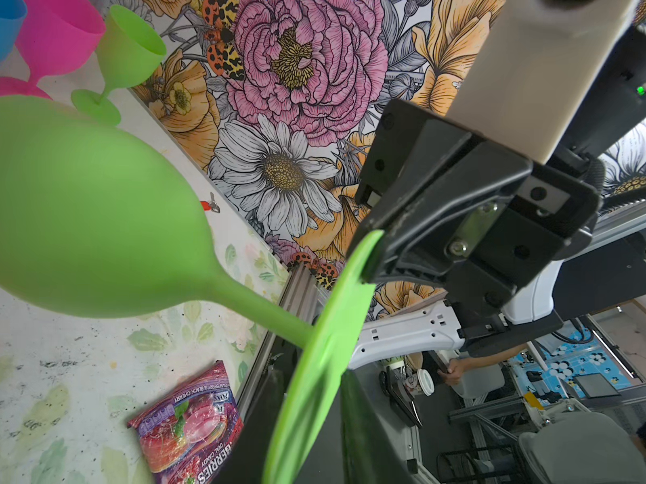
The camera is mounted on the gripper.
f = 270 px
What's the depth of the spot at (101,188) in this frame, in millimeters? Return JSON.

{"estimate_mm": 95}

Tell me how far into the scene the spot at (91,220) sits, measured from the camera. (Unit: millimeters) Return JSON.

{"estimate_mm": 94}

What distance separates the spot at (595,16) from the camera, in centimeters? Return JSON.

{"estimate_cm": 9.3}

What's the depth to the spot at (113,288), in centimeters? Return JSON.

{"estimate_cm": 10.0}

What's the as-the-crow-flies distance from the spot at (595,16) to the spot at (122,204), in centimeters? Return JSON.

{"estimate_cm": 17.6}

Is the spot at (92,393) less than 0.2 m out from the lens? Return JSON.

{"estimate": false}

